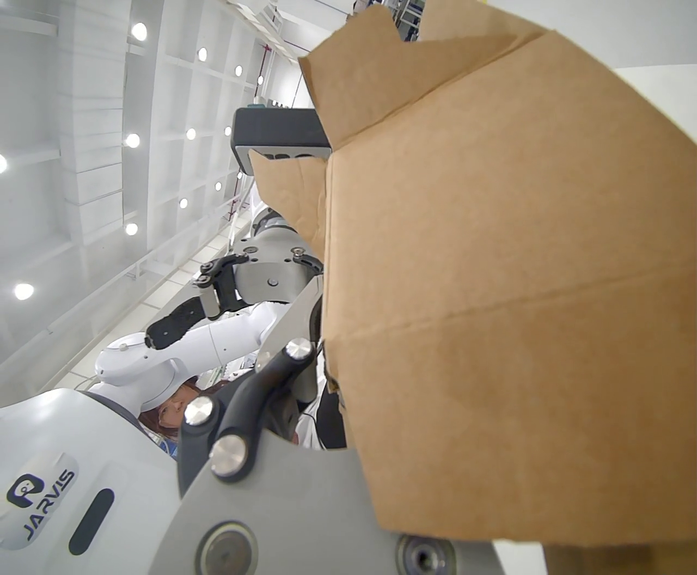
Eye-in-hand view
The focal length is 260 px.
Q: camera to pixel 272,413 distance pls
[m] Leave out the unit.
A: 0.069
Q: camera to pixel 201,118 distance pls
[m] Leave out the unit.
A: 5.117
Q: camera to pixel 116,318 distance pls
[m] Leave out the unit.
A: 4.564
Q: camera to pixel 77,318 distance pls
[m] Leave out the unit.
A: 3.860
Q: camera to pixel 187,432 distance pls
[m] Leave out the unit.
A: 0.065
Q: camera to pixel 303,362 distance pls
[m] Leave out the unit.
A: 0.078
